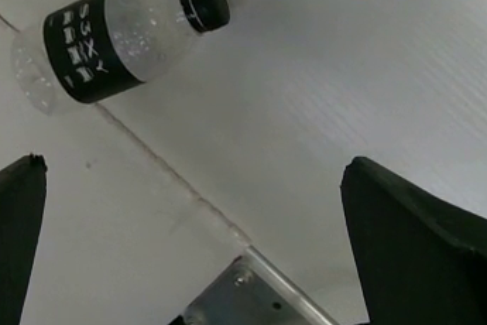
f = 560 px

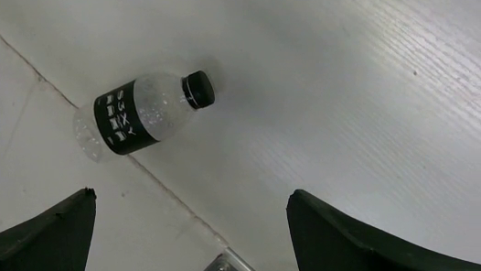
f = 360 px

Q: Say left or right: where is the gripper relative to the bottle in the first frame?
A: Right
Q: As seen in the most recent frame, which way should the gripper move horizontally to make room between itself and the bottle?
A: Right
